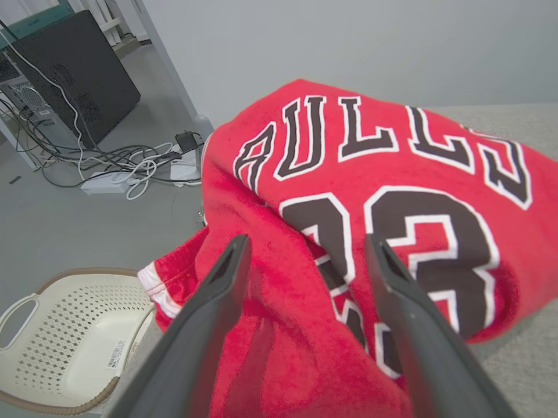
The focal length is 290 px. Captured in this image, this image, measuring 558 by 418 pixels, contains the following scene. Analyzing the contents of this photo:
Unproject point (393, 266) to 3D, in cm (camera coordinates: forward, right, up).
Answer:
(8.1, 3.4, -1.7)

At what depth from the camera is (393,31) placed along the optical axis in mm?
488

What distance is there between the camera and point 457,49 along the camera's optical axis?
0.47 metres

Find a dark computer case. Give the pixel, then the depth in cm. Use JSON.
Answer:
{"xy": [72, 76], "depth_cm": 125.9}

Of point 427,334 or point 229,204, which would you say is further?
point 229,204

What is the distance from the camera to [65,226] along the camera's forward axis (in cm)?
111.3

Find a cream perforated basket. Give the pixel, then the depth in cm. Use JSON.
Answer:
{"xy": [31, 349], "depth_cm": 59.8}

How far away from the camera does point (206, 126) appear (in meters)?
0.80

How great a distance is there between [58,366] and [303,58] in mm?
839

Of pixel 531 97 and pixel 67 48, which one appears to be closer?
pixel 531 97

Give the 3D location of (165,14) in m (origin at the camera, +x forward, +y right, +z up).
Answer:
(0.621, -0.233, 0.402)

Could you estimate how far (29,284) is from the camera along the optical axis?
92.4 cm

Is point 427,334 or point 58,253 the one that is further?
point 58,253

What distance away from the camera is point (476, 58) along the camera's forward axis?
464mm

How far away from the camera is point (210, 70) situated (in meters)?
0.68

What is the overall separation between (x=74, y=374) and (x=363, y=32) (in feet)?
3.00

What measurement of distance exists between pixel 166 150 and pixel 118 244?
1.455ft

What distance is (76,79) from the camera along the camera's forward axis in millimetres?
1277

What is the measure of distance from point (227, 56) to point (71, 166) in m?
1.23
